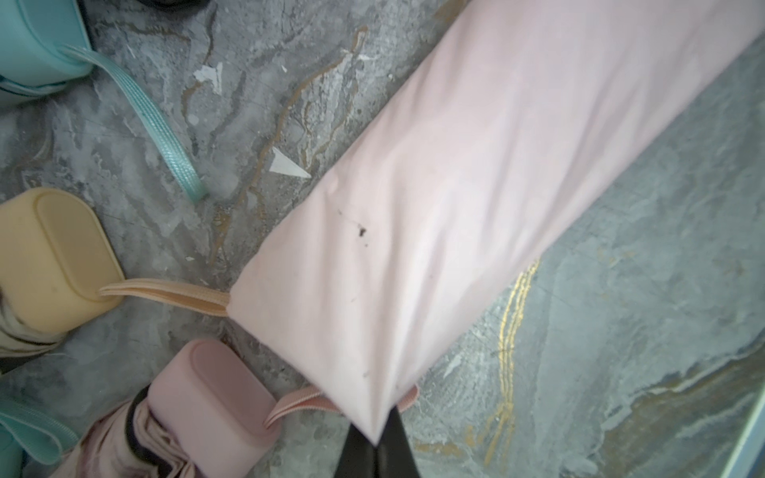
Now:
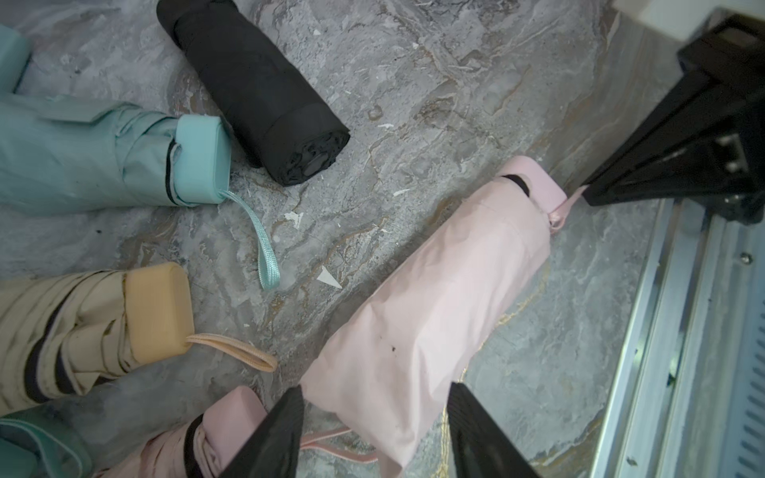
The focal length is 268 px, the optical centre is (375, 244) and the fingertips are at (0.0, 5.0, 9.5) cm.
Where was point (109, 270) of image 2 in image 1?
out of view
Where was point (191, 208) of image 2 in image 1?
[59, 101]
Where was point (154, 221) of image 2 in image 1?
[24, 136]
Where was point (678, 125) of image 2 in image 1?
out of view
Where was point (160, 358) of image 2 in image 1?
[76, 321]
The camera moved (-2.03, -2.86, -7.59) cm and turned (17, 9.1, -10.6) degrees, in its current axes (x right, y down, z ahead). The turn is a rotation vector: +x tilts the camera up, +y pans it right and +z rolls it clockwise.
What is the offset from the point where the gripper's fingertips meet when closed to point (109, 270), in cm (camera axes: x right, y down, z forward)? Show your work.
Same point in image 1: out of view, so can't triangulate
Depth ≈ 15.9 cm
Right of the camera = (x − centre x) × depth ÷ focal length = (109 − 375) × 15.9 ÷ 268 = -15.8 cm
Down from the camera = (y − centre y) × depth ÷ focal length = (270 − 244) × 15.9 ÷ 268 = 1.5 cm
Offset = (right, down, depth) − fingertips = (-15.8, 1.5, 15.9) − (0.0, 5.0, 9.5) = (-15.8, -3.5, 6.4) cm
If I closed now, would that point be between the fingertips? no
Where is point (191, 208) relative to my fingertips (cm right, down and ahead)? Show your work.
Same point in image 1: (59, 101)
Lens distortion: small
Without the rotation = (59, 101) rotated by (-17, -9.1, 10.6) degrees = (26, 113)
Shift in x = 26 − 191 = -165 px
Pixels from centre = 26 − 375 = -349 px
Depth = (focal length × move right − pixels from centre × move ahead) ÷ shift = (268 × (-2.03) − (-349) × (-7.59)) ÷ (-165) = (-544.04 − 2648.91) ÷ (-165) = -3192.95 ÷ (-165) = 19.4 cm
Right of the camera ≈ -13.3 cm
Down from the camera ≈ -2.4 cm
Offset = (right, down, depth) − fingertips = (-13.3, -2.4, 19.4) − (0.0, 5.0, 9.5) = (-13.3, -7.4, 9.9) cm
If I closed now, would that point be between the fingertips? no
